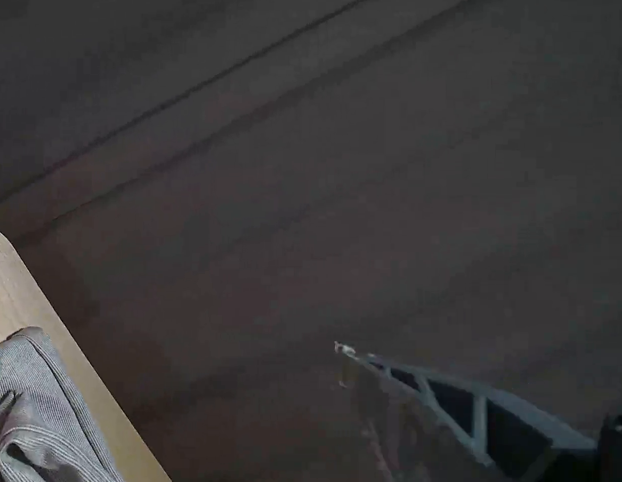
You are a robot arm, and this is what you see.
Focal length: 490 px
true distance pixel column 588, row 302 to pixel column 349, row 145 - 54.0 centimetres
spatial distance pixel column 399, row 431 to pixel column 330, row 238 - 76.7 centimetres
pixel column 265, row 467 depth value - 103.2 centimetres
